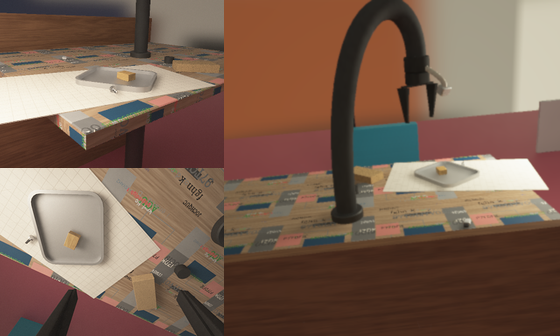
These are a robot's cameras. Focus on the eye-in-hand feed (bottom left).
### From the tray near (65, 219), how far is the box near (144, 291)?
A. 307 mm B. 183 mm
A. 307 mm

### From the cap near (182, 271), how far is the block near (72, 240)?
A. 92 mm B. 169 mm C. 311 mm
C. 311 mm

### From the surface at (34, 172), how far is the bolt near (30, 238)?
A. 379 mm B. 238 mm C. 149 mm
C. 149 mm

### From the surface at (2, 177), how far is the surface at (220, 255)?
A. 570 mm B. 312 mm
A. 570 mm

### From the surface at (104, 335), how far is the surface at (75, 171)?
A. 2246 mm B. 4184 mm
A. 2246 mm

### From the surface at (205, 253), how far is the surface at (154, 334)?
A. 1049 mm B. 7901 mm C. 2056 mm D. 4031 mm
C. 2056 mm

